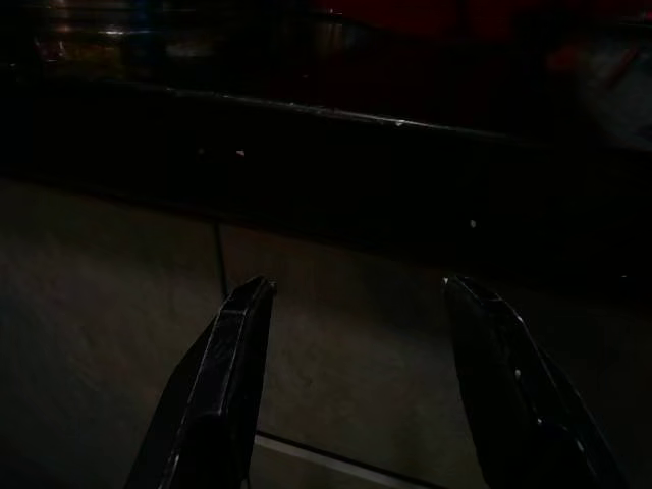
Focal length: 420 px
Check whether the distance from the camera to point [360, 382] is below 0.14 m.
no

Depth reading at point [95, 323]? (Unit: metres)
0.272 m

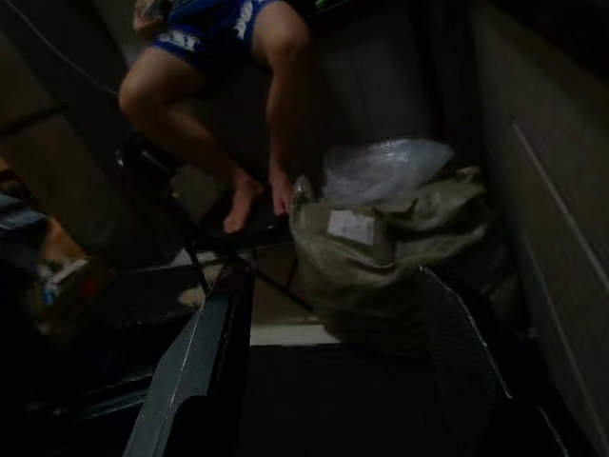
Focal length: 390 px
Check whether the distance from the camera to point [579, 107] is below 0.5 m.
yes

Depth reading at point [225, 29]? (Unit: metres)
1.085 m

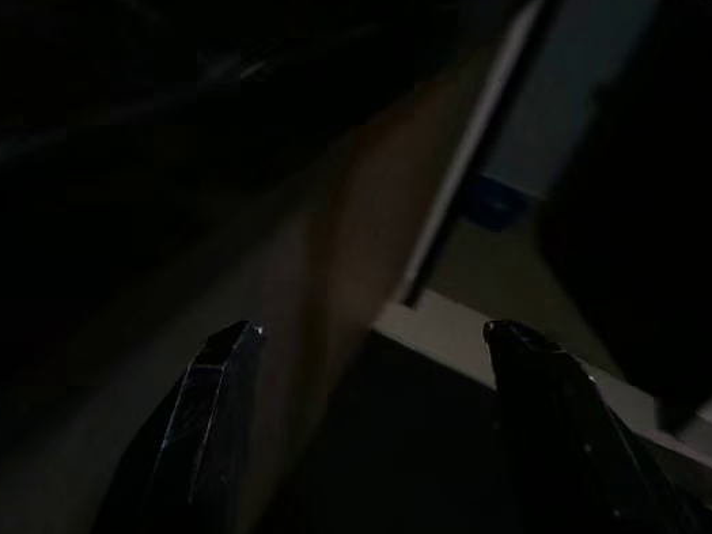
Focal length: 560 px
Check whether the distance from the camera to point [203, 371] is below 0.2 m.
yes

Depth reading at point [512, 337]? (Unit: metres)
0.104 m

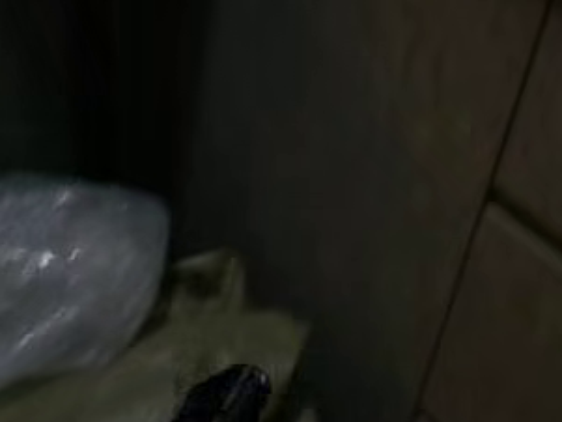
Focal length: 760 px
Check whether the distance from the camera to point [122, 379] is below 0.34 m.
no

Depth reading at point [337, 40]? (Unit: metres)
0.644 m

